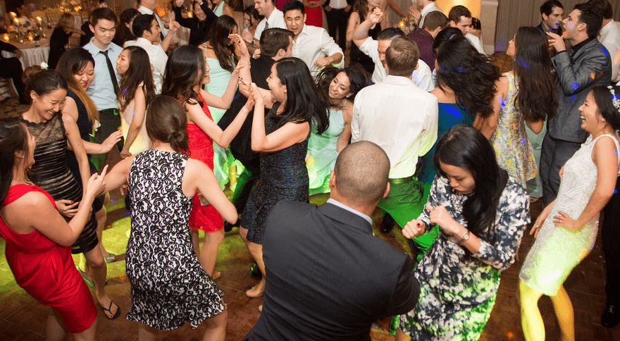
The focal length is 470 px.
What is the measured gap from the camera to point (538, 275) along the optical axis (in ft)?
6.88

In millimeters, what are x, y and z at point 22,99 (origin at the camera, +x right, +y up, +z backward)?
(-4081, 1007, -6671)

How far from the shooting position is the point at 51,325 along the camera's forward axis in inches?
81.2

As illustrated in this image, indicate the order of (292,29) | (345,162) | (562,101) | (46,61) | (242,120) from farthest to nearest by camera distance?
(46,61) → (292,29) → (562,101) → (242,120) → (345,162)

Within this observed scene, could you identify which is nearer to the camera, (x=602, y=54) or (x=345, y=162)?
(x=345, y=162)

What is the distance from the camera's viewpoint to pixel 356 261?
4.14 feet

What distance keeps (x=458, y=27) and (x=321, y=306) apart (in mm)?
3574

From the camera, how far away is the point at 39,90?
221cm

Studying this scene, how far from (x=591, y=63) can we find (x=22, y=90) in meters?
7.04

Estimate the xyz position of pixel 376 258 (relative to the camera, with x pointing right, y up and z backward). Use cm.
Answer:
(18, -24, -126)

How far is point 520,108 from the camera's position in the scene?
2782mm

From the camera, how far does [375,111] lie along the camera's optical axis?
2523 mm

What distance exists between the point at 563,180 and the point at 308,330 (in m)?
1.51

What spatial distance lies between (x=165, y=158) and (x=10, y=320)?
5.46ft

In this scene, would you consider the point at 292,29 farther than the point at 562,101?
Yes

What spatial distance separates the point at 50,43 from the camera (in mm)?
5675

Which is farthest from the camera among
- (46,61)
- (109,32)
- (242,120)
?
(46,61)

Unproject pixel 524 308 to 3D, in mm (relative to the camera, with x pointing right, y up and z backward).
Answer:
(992, -640, -2146)

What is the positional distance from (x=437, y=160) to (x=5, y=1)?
12075 mm

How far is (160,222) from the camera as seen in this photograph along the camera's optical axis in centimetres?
181

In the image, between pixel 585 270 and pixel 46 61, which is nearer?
pixel 585 270

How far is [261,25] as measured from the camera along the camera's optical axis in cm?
477

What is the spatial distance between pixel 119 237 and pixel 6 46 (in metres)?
4.52
